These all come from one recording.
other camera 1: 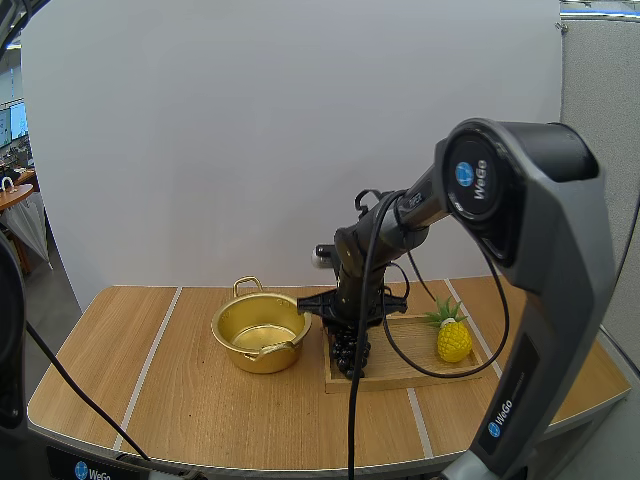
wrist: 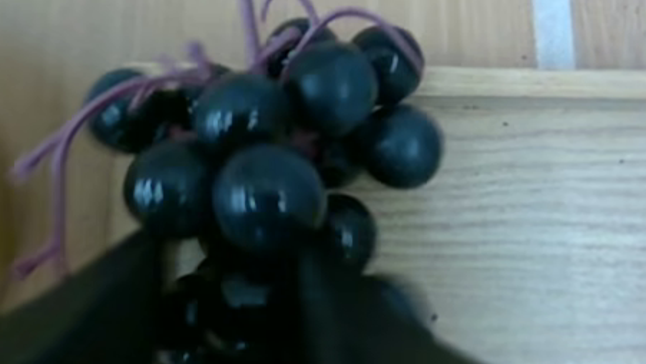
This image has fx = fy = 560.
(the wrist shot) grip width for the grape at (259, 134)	0.8 in
